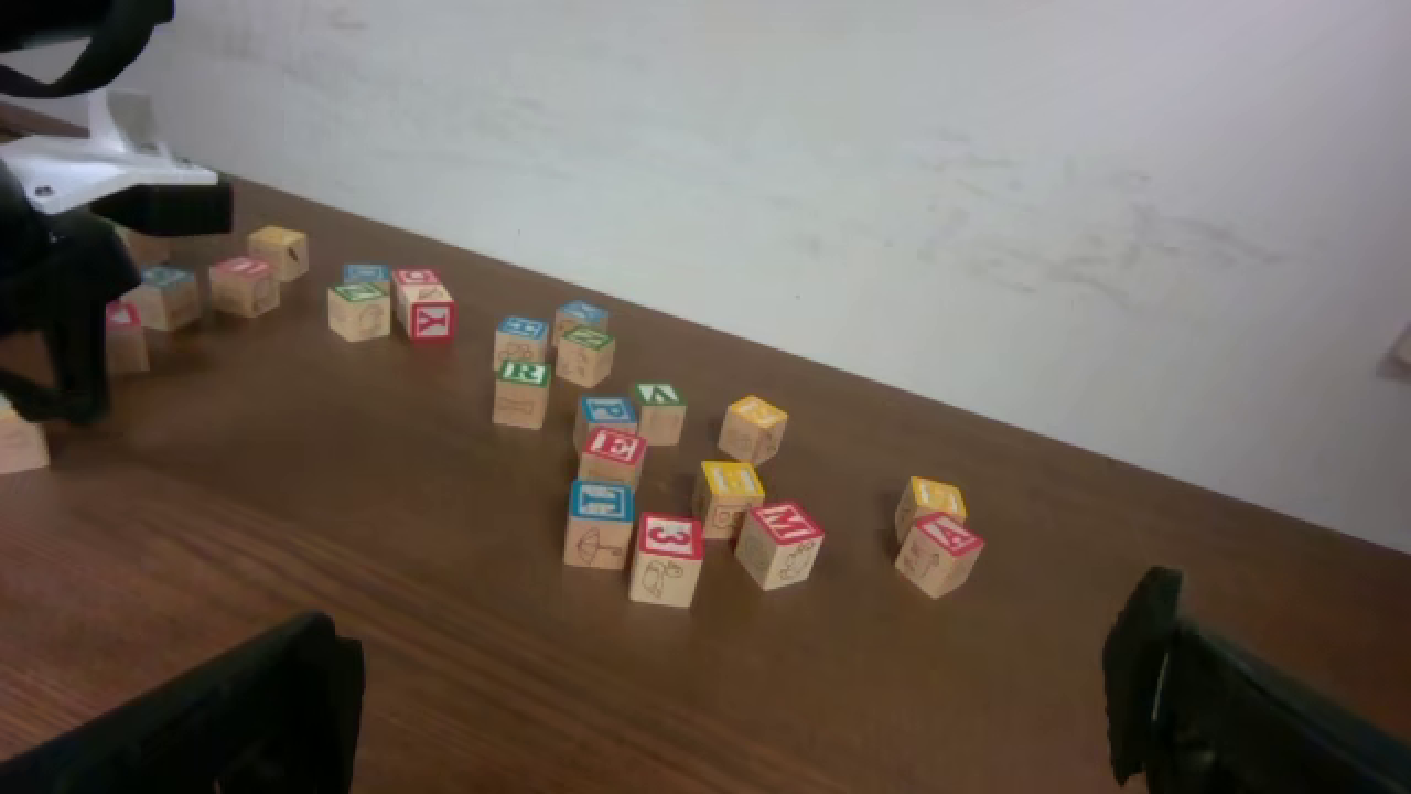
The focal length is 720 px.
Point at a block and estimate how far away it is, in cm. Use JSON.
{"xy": [669, 559], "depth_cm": 32.7}
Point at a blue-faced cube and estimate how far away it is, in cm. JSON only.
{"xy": [521, 334], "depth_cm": 48.5}
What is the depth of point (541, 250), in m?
0.67
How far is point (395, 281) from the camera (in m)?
0.53
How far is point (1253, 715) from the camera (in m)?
0.07
